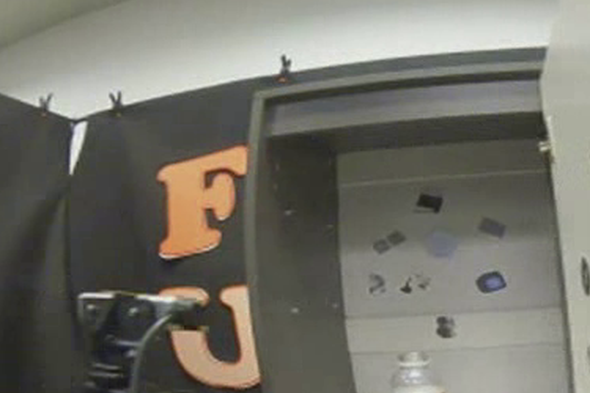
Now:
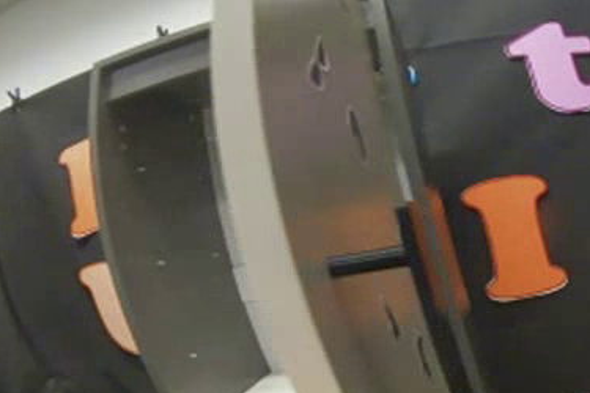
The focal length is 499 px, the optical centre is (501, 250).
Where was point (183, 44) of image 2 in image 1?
[367, 90]
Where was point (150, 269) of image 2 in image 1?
[285, 313]
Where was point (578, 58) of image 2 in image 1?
out of view
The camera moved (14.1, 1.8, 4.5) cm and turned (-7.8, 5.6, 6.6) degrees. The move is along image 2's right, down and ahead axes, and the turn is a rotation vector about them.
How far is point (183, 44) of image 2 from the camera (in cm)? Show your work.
In image 1: (367, 90)
Lens distortion: too large to triangulate
Depth by eye ≈ 53.7 cm
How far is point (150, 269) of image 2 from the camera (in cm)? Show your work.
In image 1: (285, 313)
Lens distortion: too large to triangulate
Depth by eye ≈ 58.9 cm
